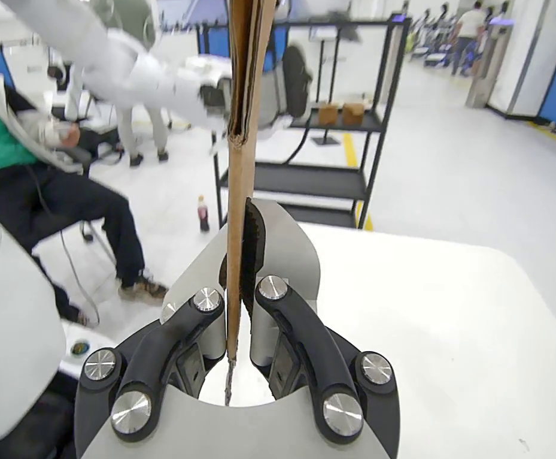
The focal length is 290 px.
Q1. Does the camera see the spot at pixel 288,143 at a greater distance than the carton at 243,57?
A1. Yep

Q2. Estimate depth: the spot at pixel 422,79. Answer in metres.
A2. 4.71

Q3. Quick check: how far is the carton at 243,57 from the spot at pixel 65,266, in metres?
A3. 1.70

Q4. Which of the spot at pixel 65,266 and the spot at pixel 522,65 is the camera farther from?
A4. spot at pixel 522,65

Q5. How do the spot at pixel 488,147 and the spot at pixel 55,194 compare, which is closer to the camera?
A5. spot at pixel 55,194

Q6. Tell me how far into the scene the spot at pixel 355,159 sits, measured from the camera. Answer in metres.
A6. 2.66

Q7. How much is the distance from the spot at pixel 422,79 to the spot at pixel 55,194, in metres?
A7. 5.41

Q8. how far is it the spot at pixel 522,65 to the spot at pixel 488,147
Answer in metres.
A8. 1.48

